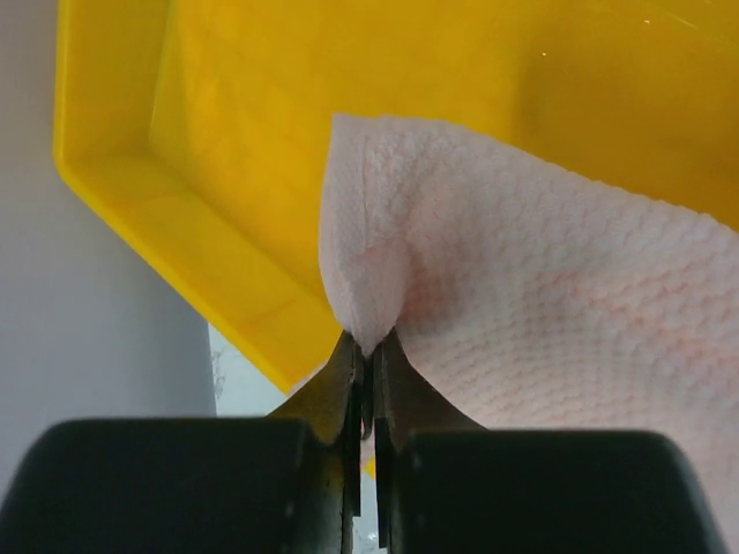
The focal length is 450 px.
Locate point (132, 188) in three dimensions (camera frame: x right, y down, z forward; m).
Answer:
(-0.165, -0.061, 0.303)

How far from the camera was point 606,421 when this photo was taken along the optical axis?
14.4 centimetres

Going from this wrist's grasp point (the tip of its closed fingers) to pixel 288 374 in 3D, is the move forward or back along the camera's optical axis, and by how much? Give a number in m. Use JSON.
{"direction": "forward", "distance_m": 0.097}

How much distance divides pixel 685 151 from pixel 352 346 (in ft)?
0.490

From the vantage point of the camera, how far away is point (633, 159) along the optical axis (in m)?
0.181

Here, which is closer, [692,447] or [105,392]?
[692,447]

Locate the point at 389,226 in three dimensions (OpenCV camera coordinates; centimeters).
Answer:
(0.4, -1.7, 15.0)

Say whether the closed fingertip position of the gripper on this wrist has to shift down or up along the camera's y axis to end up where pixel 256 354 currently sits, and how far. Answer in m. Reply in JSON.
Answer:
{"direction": "down", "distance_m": 0.024}

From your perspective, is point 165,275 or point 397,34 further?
point 165,275

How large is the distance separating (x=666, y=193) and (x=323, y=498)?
186 mm

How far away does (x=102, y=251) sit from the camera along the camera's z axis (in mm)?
344

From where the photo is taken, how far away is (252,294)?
276mm

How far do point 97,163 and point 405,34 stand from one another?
0.744 ft

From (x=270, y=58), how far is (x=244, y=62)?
0.021 m

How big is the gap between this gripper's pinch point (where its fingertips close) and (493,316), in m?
0.043

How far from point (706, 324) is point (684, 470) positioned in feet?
0.432

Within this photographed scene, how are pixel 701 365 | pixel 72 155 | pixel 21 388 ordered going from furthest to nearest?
pixel 21 388 > pixel 72 155 > pixel 701 365

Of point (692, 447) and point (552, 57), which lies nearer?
point (692, 447)

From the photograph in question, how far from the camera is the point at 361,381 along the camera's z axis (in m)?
0.096

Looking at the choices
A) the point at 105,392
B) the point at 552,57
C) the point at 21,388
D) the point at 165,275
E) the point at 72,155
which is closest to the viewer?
the point at 552,57

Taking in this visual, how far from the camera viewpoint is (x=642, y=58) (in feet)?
0.551

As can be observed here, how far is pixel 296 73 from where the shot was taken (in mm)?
253

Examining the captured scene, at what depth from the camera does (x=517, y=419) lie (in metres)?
0.152

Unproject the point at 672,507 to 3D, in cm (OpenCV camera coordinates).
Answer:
(2.0, 1.5, 3.0)

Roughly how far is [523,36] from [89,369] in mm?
381

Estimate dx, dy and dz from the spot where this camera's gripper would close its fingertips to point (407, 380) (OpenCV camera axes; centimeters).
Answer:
(0.8, 0.3, -5.2)

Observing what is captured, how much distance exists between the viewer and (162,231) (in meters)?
0.288
